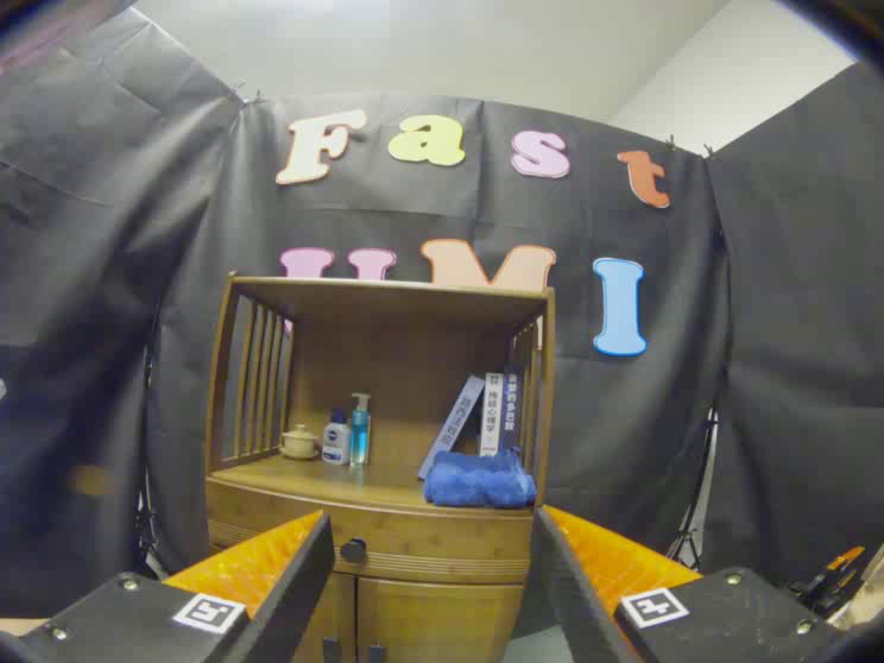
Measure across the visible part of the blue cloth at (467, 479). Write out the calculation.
True span ≈ 16.4 cm
Edge pixels: (425, 479), (531, 479)
Span in the image = 531 - 425 = 106 px
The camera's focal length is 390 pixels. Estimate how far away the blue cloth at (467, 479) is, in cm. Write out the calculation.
Distance = focal length × true span / span in the image = 390 × 16.4 / 106 = 60.3 cm
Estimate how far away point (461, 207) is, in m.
0.997
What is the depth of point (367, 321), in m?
0.900
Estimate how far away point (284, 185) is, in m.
0.991
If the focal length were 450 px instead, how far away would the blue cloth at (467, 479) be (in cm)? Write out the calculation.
Distance = focal length × true span / span in the image = 450 × 16.4 / 106 = 69.6 cm
